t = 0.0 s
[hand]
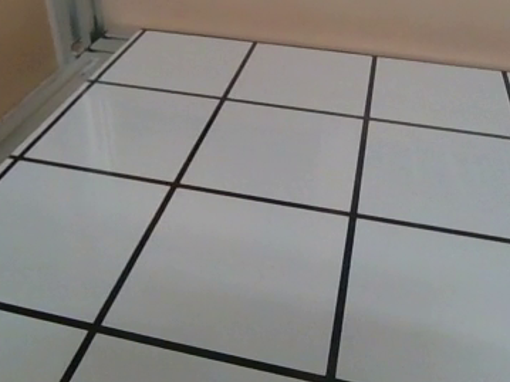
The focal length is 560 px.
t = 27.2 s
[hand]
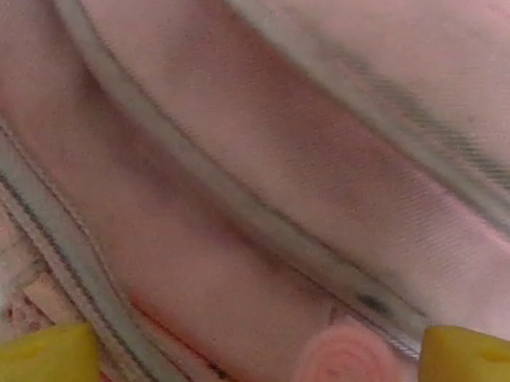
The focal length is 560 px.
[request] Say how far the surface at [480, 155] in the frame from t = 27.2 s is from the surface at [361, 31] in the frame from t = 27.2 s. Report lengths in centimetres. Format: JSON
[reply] {"value_cm": 3.0}
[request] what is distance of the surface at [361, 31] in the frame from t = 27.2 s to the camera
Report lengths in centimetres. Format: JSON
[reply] {"value_cm": 9.7}
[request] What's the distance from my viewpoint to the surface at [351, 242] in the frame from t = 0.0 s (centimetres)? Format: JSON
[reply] {"value_cm": 28.5}
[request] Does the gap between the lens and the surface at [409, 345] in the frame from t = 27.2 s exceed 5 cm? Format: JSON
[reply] {"value": true}
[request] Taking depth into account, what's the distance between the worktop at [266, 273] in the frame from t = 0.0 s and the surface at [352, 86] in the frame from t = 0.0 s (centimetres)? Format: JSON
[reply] {"value_cm": 19.6}
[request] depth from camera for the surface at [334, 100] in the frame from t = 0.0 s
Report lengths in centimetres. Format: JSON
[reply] {"value_cm": 39.5}
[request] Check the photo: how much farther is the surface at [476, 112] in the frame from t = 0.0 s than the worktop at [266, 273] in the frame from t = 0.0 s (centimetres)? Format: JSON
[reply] {"value_cm": 11.6}
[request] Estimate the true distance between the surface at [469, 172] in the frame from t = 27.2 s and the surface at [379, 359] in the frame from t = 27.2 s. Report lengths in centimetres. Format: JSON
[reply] {"value_cm": 4.0}
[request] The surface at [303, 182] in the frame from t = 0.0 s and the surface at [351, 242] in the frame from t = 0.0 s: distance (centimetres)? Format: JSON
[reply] {"value_cm": 5.2}
